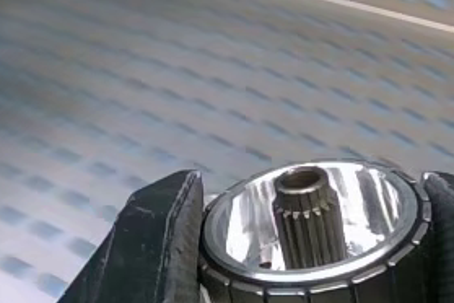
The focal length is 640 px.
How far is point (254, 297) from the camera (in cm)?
8.1
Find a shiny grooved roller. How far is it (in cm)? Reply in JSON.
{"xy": [319, 297], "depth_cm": 7.9}
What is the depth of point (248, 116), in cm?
23.9
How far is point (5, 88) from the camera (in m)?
0.254
